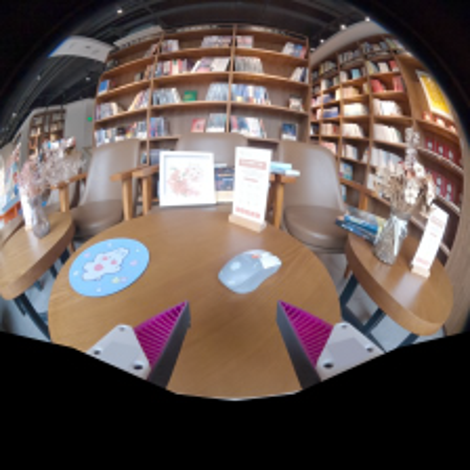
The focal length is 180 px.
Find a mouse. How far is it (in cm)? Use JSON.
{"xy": [248, 269], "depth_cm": 30.3}
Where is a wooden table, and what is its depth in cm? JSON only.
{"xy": [179, 294], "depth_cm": 27.8}
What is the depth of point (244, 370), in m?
0.17
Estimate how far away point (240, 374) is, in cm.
16.9
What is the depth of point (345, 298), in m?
0.71
